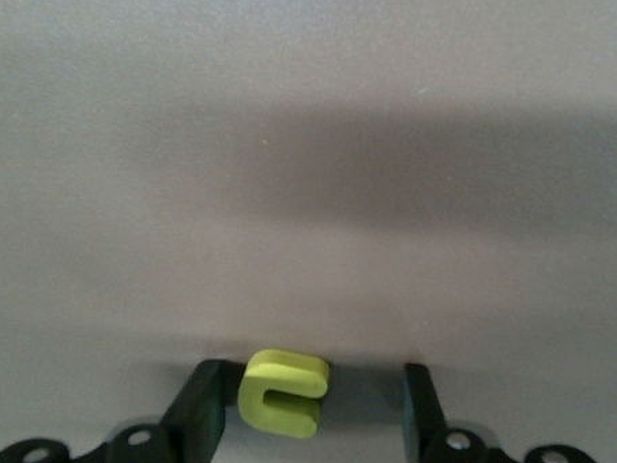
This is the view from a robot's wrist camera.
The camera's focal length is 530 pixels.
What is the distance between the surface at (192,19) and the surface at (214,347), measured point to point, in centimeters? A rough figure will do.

9 centimeters

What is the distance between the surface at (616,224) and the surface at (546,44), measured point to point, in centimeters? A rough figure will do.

5 centimeters

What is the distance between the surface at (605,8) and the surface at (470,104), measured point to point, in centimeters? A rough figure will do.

4 centimeters

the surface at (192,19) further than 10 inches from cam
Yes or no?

No

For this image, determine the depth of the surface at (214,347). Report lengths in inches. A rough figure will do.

6 inches

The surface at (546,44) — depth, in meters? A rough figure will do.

0.12 meters

